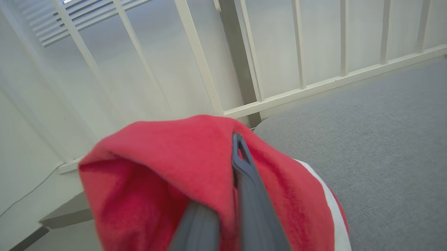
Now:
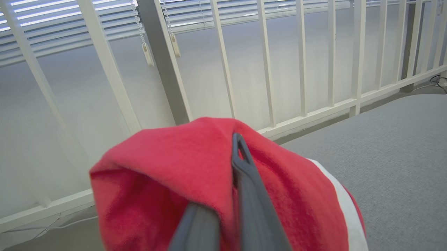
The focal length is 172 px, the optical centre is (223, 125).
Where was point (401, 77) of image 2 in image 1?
out of view
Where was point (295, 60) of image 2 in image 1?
[382, 8]
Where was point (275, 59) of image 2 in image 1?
[357, 9]
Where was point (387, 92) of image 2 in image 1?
out of view
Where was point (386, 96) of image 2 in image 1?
out of view
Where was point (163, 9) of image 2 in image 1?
out of view
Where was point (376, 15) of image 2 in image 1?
out of view
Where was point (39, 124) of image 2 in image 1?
[135, 89]
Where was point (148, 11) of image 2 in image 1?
out of view
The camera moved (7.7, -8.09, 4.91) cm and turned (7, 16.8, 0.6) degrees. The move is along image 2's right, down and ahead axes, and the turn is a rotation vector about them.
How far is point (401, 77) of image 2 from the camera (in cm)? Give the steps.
Match in image 1: out of view, so can't triangulate
Estimated depth ~ 116.8 cm
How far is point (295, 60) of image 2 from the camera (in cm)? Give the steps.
Match in image 1: (382, 8)
Lens distortion: too large to triangulate
Estimated depth ~ 88.7 cm
